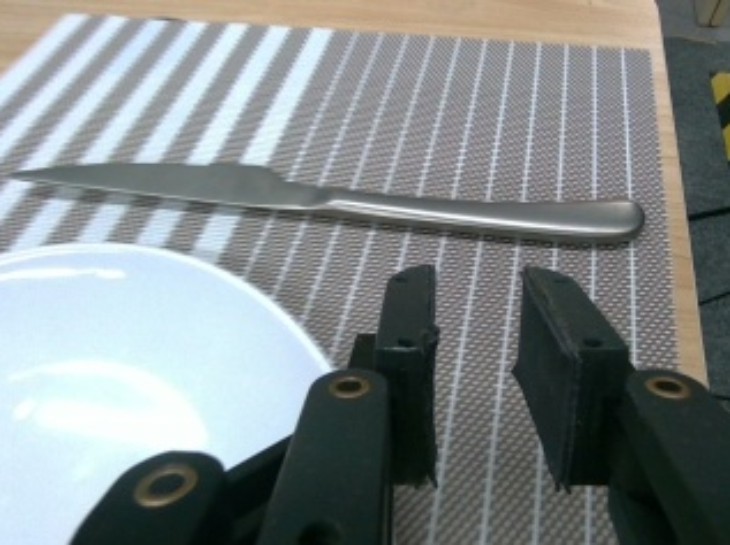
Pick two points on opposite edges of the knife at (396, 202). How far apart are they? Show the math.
Physical size ≈ 22.8 cm
Edges: (41, 169), (641, 226)
Size in the image = √((641 - 41)² + (226 - 169)²) = 603 px
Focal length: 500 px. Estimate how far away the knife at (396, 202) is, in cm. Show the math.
Depth = focal length × physical size / size in the image = 500 × 22.8 / 603 = 18.9 cm
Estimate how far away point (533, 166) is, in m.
0.192
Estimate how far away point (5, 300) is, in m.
0.150
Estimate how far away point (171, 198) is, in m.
0.187
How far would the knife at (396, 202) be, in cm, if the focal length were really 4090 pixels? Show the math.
Depth = focal length × physical size / size in the image = 4090 × 22.8 / 603 = 154.6 cm
